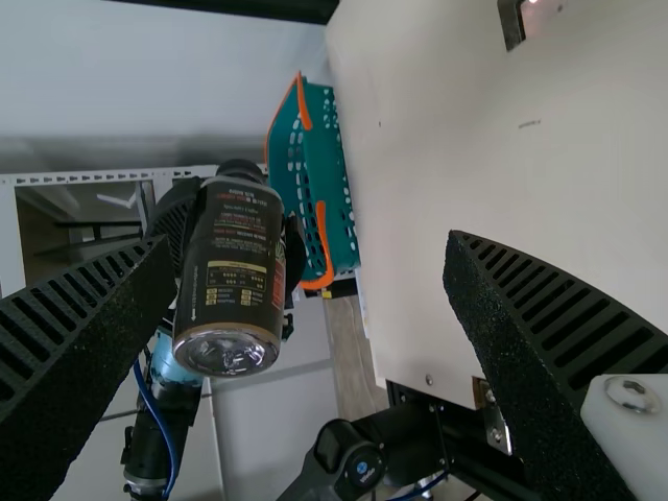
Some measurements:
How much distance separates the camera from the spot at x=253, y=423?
Its depth is about 2.692 m.

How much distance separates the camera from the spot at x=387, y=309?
Its depth is about 0.637 m.

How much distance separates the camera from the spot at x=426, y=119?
Its depth is about 0.489 m.

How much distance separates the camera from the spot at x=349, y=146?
Its depth is about 0.687 m.

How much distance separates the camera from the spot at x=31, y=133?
Its depth is about 1.045 m.

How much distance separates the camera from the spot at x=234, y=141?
Its depth is about 1.336 m.

